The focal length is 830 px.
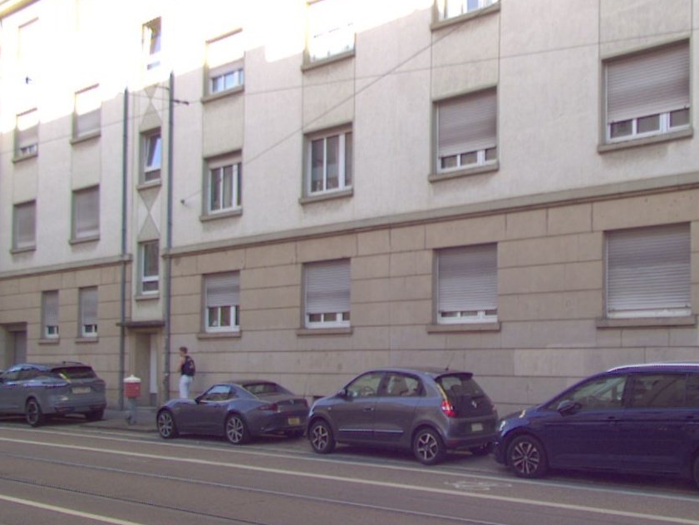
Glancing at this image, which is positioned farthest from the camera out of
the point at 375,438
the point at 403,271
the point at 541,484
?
the point at 403,271

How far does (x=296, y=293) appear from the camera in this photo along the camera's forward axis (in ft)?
69.4

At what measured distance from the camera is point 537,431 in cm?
1146

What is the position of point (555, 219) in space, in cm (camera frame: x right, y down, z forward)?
(408, -83, 1615)

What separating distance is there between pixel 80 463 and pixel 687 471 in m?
8.94

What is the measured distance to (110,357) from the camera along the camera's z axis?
26.8 m

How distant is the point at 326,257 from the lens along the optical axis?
20.5 m

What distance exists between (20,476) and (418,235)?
978 cm

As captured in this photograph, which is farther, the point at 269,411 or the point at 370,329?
the point at 370,329

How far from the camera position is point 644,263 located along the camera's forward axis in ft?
49.2

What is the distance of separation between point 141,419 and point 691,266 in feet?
51.0

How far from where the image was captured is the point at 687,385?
10213 millimetres

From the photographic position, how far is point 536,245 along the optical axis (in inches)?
644

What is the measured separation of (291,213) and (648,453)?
42.6 ft

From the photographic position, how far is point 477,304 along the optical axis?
17503 mm

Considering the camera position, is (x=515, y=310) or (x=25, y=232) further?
(x=25, y=232)

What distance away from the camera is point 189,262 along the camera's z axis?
24.4m

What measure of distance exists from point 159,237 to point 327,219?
710cm

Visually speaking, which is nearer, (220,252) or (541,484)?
(541,484)

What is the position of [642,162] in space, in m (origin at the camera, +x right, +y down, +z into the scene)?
(5.40, -1.79, 15.01)

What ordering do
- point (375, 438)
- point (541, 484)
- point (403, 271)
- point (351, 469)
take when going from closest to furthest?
point (541, 484) < point (351, 469) < point (375, 438) < point (403, 271)

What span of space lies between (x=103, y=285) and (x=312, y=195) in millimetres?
9423

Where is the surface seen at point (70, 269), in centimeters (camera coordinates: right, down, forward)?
(-921, 28, 2874)
